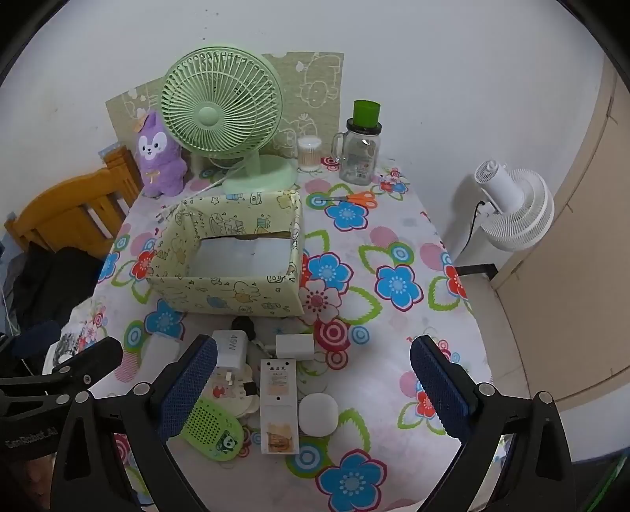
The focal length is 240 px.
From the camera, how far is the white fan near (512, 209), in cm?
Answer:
51.7 cm
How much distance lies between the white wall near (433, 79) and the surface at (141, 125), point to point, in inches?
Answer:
28.5 in
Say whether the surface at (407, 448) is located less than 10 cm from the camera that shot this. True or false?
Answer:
false
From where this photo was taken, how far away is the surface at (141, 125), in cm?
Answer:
39.2 cm
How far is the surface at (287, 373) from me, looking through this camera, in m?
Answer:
0.273 m
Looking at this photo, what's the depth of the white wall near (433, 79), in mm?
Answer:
411 mm
